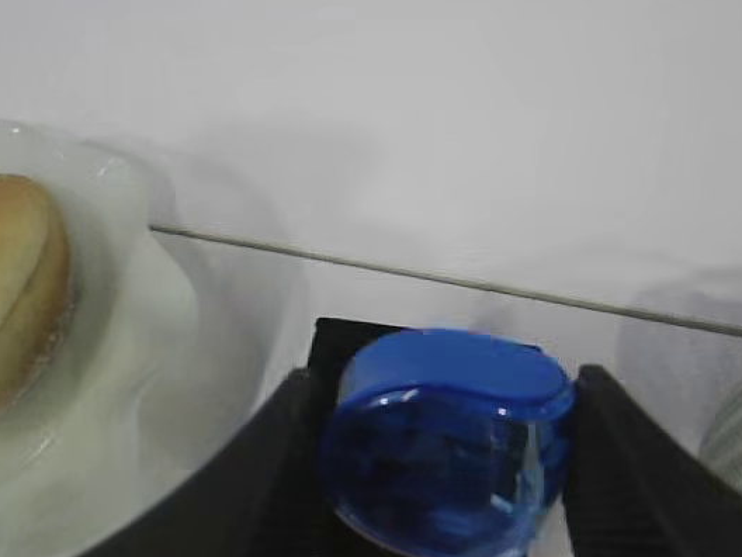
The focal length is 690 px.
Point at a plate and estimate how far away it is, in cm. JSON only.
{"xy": [137, 353], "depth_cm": 31.0}
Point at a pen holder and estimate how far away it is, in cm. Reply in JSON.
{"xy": [329, 343], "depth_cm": 21.6}
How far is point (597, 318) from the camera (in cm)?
33.7
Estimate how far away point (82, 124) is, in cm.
38.8
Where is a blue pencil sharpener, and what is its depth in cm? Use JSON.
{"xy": [447, 443], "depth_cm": 10.6}
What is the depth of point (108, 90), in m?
0.399
